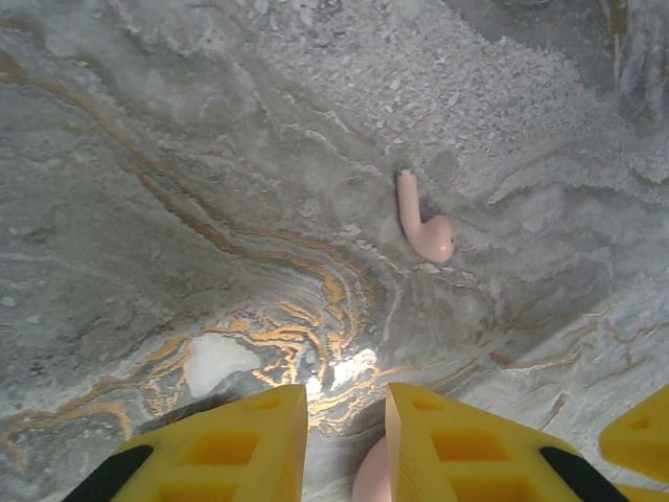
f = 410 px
1. Depth estimate for the earbud seen at <431, 241>, please.
A. 0.140 meters B. 0.244 meters
A
2. Depth to the surface at <86, 123>, please.
A. 0.556 meters B. 0.319 meters C. 0.105 meters D. 0.183 meters
C
3. Report the depth value at the surface at <164, 368>.
A. 0.197 meters B. 0.121 meters
B
4. what depth is the surface at <91, 463> at
A. 0.472 meters B. 0.117 meters C. 0.235 meters
B
